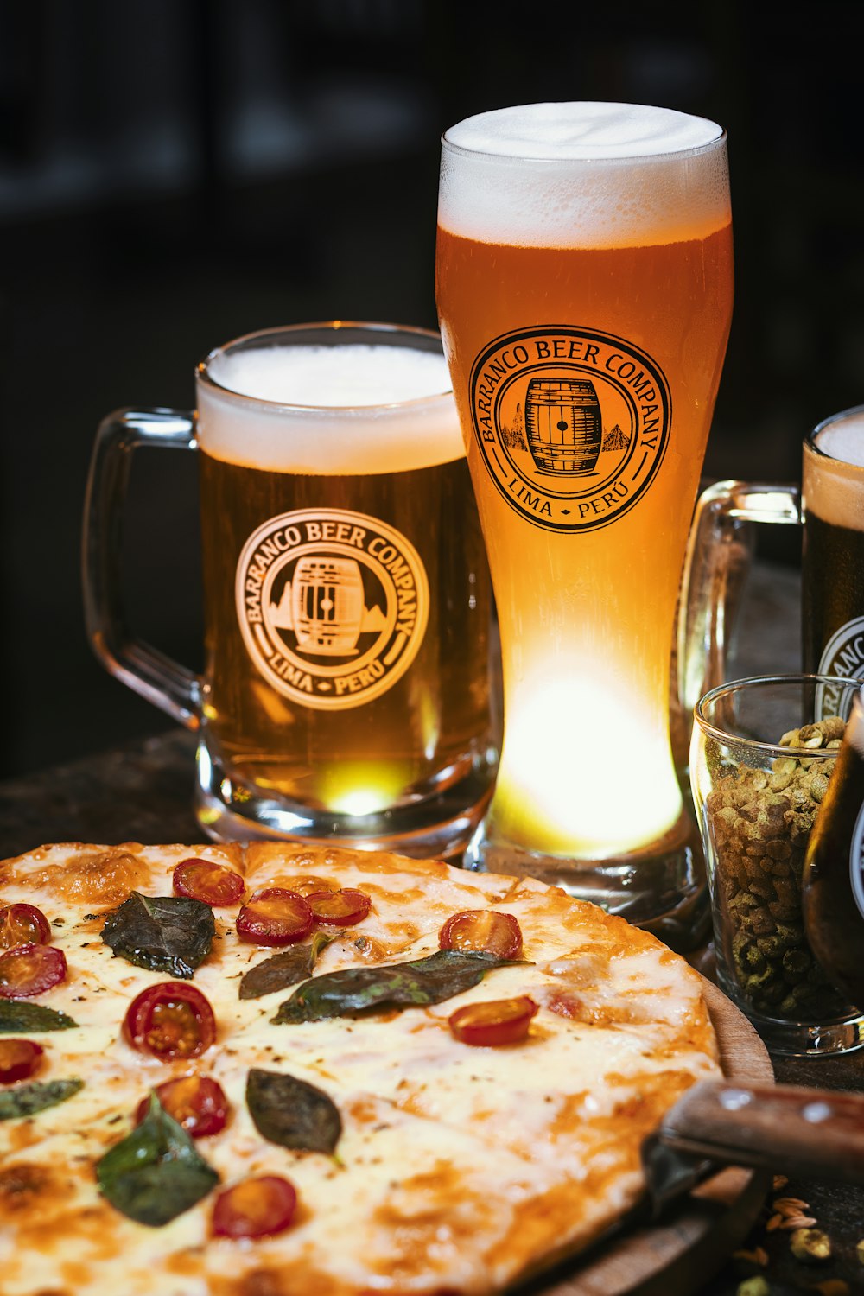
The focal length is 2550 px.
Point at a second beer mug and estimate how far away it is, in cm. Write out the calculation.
Pixel: (321, 593)
Edge pixels: (282, 332), (357, 841)
Size in pixels = √((357 - 282)² + (841 - 332)²) = 514 px
True size ≈ 15.2 cm
Distance from the camera = focal length · true size / size in pixels = 2550 · 15.2 / 514 = 75.4 cm
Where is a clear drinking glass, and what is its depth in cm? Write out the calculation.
Pixel: (586, 466)
Edge pixels: (579, 104), (599, 901)
Size in pixels = √((599 - 579)² + (901 - 104)²) = 797 px
True size ≈ 21.6 cm
Distance from the camera = focal length · true size / size in pixels = 2550 · 21.6 / 797 = 69.1 cm
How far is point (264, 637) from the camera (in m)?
0.744
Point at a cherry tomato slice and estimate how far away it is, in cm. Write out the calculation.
Pixel: (170, 1021)
Edge pixels: (123, 1020), (215, 1023)
Size in pixels = √((215 - 123)² + (1023 - 1020)²) = 92 px
True size ≈ 2.3 cm
Distance from the camera = focal length · true size / size in pixels = 2550 · 2.3 / 92 = 63.8 cm
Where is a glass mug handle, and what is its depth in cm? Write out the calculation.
Pixel: (108, 560)
Edge pixels: (121, 409), (142, 695)
Size in pixels = √((142 - 121)² + (695 - 409)²) = 287 px
True size ≈ 9.1 cm
Distance from the camera = focal length · true size / size in pixels = 2550 · 9.1 / 287 = 80.9 cm
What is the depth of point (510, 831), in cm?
74.3
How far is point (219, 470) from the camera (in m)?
0.750
